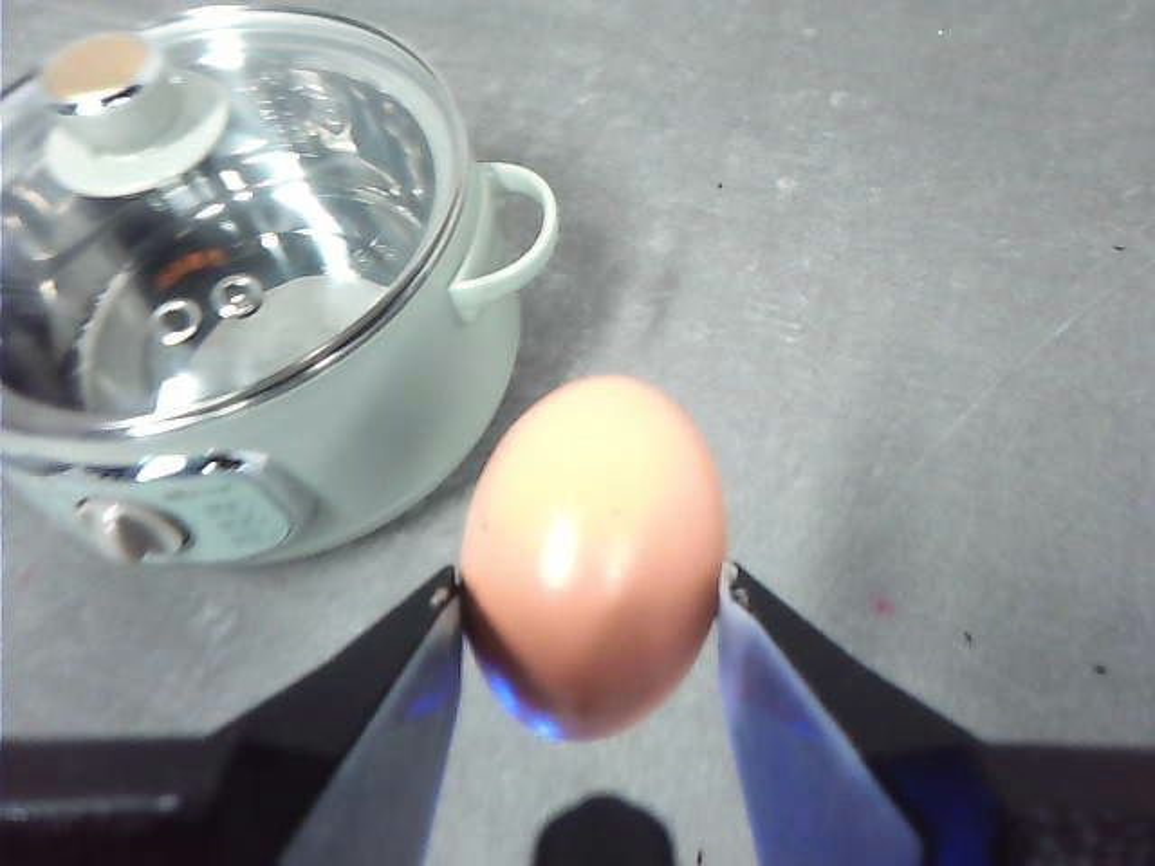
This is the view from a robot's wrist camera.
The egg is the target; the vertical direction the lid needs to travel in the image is down.
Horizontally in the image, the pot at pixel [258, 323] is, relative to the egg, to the left.
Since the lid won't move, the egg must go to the left in the image to meet it.
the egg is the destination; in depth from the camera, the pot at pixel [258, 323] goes closer
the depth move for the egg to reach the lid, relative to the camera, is farther
